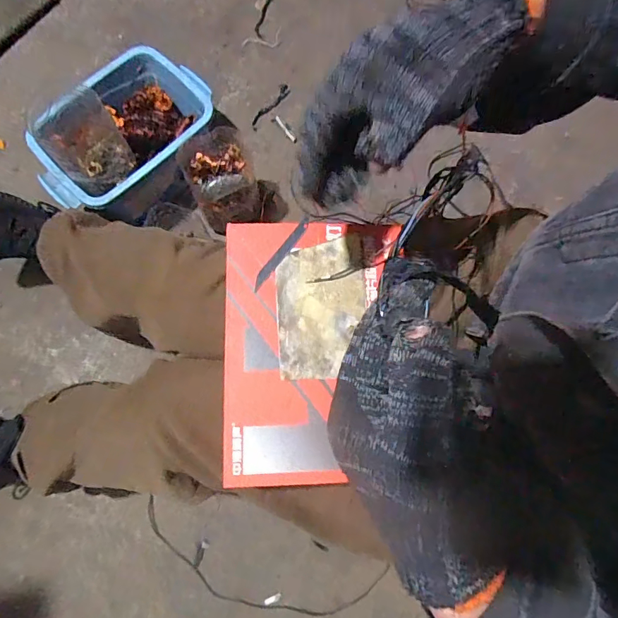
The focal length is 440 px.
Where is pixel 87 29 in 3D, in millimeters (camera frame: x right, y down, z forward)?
(-463, -584, 924)

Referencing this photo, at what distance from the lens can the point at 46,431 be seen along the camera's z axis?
1.733ft

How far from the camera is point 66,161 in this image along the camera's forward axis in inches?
26.49

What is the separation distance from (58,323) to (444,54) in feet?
2.548

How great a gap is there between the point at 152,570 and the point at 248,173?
25.58 inches

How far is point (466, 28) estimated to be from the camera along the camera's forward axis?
0.772ft

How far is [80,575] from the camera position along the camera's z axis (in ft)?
2.300

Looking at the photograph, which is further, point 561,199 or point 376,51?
point 561,199

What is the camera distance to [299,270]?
367 mm

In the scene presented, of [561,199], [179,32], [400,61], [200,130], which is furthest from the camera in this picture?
[179,32]

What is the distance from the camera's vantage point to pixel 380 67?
0.241 meters

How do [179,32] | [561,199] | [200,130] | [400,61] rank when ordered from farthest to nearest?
1. [179,32]
2. [561,199]
3. [200,130]
4. [400,61]

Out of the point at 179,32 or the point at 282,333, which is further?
the point at 179,32

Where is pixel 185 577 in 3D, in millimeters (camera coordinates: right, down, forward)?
(-194, 420, 691)

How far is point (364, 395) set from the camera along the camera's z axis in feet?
0.675

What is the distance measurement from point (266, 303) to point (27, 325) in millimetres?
635

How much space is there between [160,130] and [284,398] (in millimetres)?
601

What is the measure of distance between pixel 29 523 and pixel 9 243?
44.8cm

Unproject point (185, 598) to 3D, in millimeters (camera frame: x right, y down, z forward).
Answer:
(-192, 450, 686)

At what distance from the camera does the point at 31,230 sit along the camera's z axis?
678 millimetres

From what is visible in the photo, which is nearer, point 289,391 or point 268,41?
point 289,391

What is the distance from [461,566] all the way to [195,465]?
264 millimetres

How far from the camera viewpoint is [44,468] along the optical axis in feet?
1.781
